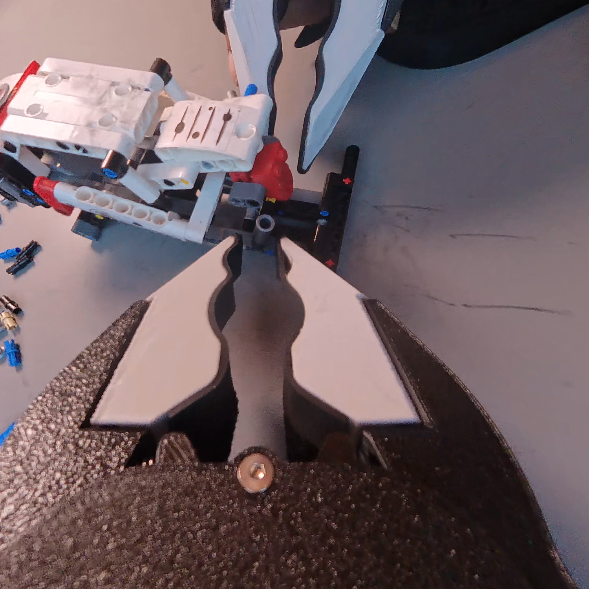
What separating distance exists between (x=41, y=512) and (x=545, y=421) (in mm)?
168

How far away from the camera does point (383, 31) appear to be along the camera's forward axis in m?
0.128

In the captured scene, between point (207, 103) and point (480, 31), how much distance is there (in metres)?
0.185

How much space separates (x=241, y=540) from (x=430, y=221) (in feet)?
0.546

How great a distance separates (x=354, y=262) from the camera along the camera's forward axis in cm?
17.1

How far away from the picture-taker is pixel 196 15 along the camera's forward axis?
0.254 m

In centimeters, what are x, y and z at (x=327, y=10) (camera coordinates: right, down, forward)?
(1.9, -16.7, 17.5)

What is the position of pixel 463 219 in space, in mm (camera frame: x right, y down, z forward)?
(86, -41, 171)

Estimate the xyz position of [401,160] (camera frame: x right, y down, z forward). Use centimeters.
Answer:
(6.1, -8.0, 18.6)

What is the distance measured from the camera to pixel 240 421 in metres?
0.153

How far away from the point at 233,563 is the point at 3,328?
216 millimetres

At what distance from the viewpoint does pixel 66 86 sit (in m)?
0.115

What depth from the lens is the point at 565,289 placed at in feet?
0.512

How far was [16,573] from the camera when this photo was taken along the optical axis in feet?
0.135

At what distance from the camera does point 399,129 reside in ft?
0.634

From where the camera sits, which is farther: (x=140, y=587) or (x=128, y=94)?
(x=128, y=94)

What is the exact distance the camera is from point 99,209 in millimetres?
122

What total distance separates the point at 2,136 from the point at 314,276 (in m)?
0.137

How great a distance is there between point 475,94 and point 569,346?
151mm
